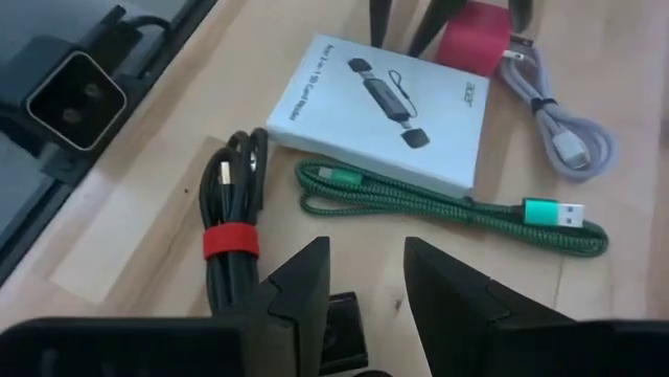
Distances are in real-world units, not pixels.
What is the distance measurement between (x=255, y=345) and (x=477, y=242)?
17.7 cm

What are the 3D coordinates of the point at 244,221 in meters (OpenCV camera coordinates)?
(-0.046, 0.015, 0.169)

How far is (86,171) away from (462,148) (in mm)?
223

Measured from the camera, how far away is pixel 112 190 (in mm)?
200

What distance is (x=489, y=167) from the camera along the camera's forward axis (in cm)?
20.8

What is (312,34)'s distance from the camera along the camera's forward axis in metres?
0.246

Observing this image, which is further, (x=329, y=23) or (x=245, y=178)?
(x=329, y=23)

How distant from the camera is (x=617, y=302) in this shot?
0.179 meters

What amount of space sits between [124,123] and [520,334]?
243 millimetres

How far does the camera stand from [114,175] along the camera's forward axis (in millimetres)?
204

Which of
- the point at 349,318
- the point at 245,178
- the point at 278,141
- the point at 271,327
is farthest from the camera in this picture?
the point at 278,141

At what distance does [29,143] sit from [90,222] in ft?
0.168

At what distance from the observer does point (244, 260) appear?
16.4cm

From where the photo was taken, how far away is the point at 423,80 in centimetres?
21.0

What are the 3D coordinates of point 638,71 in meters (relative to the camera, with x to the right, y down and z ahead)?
(0.214, -0.084, 0.237)

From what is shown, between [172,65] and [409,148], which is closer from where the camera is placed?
[409,148]

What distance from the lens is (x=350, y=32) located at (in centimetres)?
24.7
